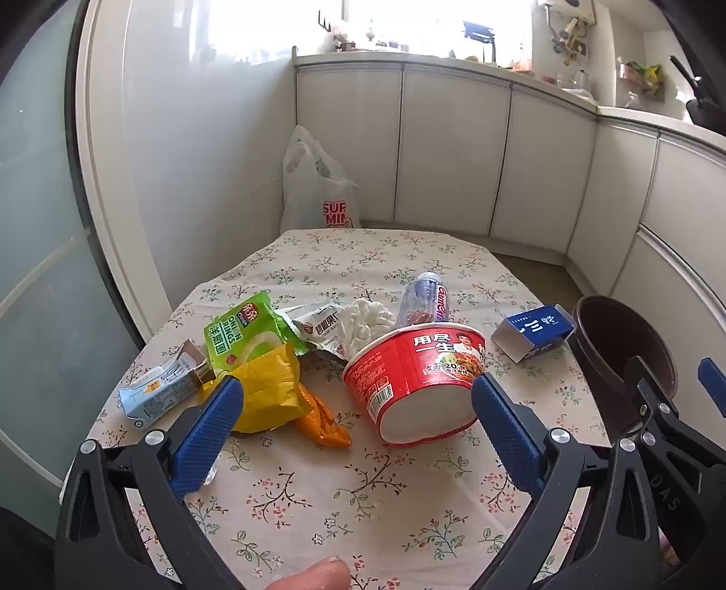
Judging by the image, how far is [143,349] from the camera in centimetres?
31.0

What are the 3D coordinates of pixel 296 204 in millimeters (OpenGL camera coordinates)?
(-212, 330, -906)

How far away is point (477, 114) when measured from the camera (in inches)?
30.72

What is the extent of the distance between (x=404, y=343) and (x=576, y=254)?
1.144m

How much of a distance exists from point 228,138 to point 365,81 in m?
0.559

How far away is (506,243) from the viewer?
3.518 ft

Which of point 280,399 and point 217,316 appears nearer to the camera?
point 280,399

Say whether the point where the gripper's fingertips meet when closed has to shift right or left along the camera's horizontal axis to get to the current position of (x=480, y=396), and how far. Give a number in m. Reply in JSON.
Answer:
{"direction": "right", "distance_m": 0.050}

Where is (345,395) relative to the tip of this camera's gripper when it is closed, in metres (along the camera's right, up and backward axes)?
(-0.013, -0.064, -0.153)

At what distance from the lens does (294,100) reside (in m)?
0.858

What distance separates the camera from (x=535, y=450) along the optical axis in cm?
6.1

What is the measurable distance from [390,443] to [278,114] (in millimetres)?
998

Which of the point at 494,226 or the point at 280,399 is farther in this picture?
the point at 494,226

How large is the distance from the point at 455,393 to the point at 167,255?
0.576 m

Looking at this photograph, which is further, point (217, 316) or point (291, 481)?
point (217, 316)

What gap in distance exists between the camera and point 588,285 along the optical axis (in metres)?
0.844

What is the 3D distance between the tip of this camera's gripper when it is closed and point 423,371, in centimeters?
9.1

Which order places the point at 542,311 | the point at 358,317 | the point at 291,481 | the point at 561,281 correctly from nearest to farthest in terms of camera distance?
the point at 291,481
the point at 358,317
the point at 542,311
the point at 561,281

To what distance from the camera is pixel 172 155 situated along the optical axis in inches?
16.73

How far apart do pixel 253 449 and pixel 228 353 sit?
11.8cm

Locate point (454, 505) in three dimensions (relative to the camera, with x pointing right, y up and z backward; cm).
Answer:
(8.3, -17.7, -18.4)

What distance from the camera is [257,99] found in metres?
0.646

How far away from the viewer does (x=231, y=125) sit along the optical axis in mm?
580

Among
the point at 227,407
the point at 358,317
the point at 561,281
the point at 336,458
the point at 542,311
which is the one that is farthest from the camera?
the point at 561,281

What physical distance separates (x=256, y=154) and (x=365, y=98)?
456 millimetres

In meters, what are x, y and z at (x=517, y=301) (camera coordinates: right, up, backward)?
(0.270, -0.001, -0.419)

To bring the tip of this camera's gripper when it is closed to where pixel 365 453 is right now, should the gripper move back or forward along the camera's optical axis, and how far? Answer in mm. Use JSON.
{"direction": "forward", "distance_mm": 100}
